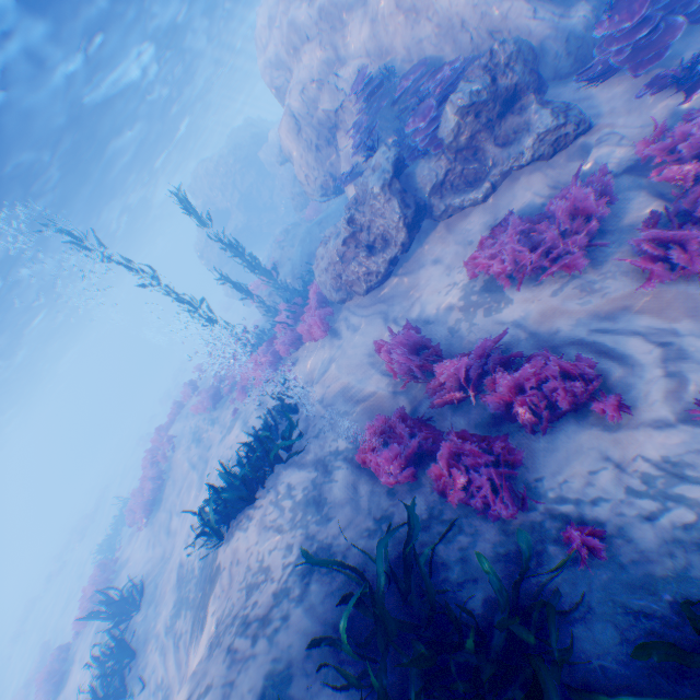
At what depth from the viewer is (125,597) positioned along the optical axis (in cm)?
1093

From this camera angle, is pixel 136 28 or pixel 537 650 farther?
pixel 136 28

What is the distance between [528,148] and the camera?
21.6ft

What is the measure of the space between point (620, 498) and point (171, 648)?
10.3 meters

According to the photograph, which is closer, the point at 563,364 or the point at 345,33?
the point at 563,364

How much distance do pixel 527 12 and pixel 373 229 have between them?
5.56 meters

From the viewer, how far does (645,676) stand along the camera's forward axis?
263 cm

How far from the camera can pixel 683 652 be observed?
8.09ft

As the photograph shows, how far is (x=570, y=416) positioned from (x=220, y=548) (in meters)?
6.68

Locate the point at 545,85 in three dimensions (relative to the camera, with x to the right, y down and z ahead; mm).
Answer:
(4264, -5769, 7645)

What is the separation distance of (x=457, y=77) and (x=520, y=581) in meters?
9.54

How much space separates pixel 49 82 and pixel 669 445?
61.4 ft

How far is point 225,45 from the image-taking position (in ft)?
81.9

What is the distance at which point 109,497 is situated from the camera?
34062 millimetres

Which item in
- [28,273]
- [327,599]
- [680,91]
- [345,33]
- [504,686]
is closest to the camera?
[504,686]

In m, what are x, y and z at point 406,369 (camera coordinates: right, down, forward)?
(1.09, 0.37, 6.76)

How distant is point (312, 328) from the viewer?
10453mm

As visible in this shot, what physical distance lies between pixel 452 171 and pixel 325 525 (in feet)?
25.2

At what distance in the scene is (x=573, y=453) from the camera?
405 centimetres

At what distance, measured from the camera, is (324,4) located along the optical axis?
35.6 feet

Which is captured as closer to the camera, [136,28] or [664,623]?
[664,623]

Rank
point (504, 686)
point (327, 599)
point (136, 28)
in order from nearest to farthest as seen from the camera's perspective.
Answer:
point (504, 686)
point (327, 599)
point (136, 28)

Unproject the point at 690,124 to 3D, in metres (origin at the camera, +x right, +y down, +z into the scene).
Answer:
(4.86, -3.22, 4.99)
